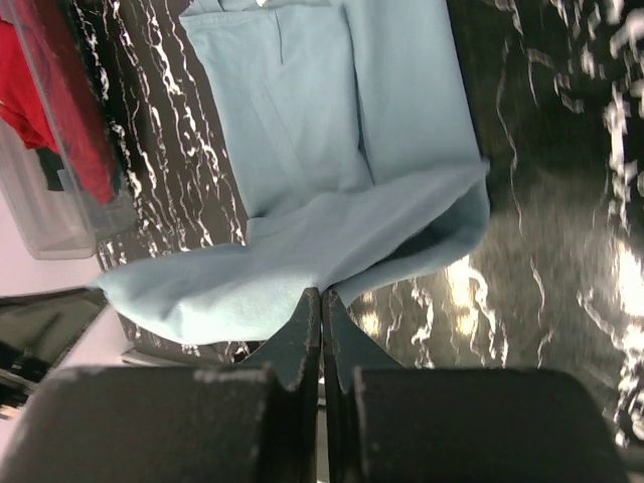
The camera sees the point at (229, 162) at a depth of 452 millimeters.
Relative to the point at (270, 209), the point at (86, 123) is further back by 124 millimeters.
The estimated depth of the point at (106, 322) from the camera is 811 millimeters.
Along the viewing axis, the point at (59, 229) lies beyond the point at (266, 379) by 705 millimeters.
